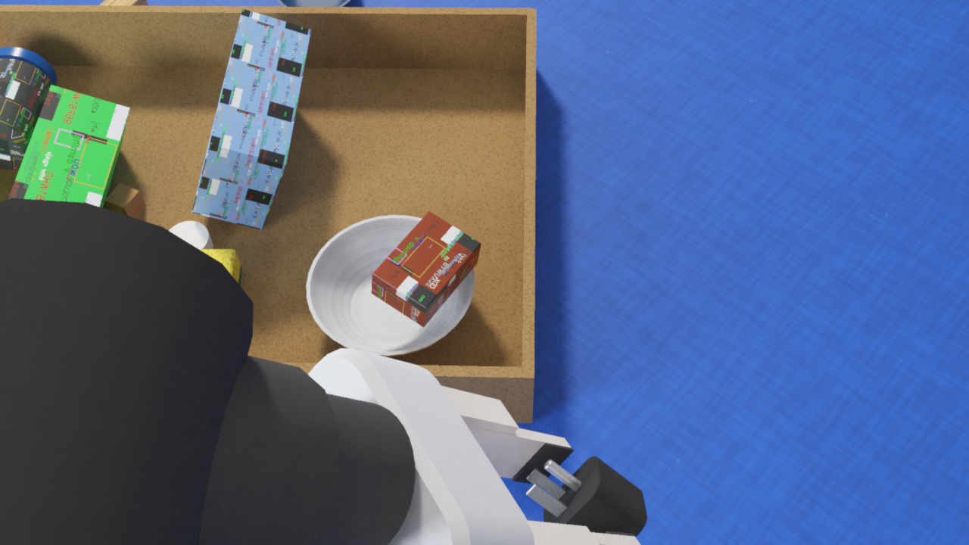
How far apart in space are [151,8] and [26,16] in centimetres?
12.5

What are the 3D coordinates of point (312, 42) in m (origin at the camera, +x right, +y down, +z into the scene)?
(-0.170, -0.227, 1.012)

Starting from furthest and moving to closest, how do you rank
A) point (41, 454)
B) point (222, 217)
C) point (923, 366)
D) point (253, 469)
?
point (222, 217)
point (923, 366)
point (253, 469)
point (41, 454)

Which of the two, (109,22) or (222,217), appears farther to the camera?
(109,22)

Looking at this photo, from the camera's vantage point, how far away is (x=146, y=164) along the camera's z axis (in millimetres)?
972

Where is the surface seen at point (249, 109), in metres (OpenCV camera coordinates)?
(-0.199, -0.138, 0.865)

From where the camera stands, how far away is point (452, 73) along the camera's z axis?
1032 mm

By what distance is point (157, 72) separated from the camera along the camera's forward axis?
104.1cm

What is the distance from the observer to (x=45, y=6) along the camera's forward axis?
99.4 centimetres

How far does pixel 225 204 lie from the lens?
0.895 m

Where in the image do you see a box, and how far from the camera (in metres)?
(253, 121), 0.860 metres

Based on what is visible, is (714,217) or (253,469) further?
(714,217)

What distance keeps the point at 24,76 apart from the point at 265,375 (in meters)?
0.792

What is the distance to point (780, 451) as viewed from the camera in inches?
31.36

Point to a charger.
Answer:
(590, 498)

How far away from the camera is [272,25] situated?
92.5 centimetres

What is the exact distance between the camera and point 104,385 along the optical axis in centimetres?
22.8

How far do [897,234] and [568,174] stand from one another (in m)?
0.299

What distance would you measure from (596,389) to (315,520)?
1.846 feet
